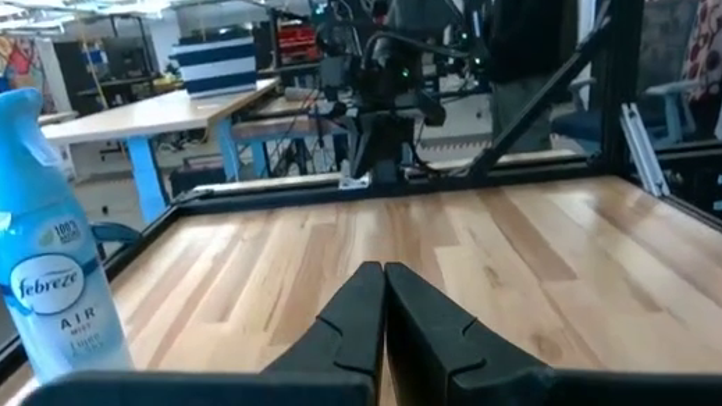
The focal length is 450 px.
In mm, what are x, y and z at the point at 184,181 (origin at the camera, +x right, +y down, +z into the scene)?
(-1279, -156, 3215)

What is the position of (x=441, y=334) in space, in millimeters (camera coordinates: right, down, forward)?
(12, 20, 70)

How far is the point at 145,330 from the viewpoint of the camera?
448 mm

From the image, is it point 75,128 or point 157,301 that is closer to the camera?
point 157,301

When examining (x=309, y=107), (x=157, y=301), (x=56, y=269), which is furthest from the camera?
(x=309, y=107)

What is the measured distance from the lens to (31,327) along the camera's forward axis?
27.8 cm

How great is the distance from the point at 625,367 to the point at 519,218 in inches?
11.48

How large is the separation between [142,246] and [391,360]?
0.647 m

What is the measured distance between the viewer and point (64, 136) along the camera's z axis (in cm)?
144.0

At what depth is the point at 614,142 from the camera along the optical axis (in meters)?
0.713

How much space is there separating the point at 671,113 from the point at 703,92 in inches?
16.91

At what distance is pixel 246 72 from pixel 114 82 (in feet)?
10.098

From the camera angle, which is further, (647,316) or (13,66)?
(13,66)

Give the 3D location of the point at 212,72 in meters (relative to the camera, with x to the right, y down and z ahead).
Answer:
(-0.754, -0.658, 2.256)

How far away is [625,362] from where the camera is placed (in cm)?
34.2

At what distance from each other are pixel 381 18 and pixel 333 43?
6.8cm

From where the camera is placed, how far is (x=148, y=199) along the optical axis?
1.770 meters

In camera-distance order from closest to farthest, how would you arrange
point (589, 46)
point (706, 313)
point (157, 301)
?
1. point (706, 313)
2. point (157, 301)
3. point (589, 46)

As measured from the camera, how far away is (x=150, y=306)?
1.616 ft

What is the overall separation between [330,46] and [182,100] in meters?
1.907

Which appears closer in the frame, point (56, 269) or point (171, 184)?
point (56, 269)

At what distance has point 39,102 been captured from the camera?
265 mm

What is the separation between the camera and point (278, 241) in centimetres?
62.5
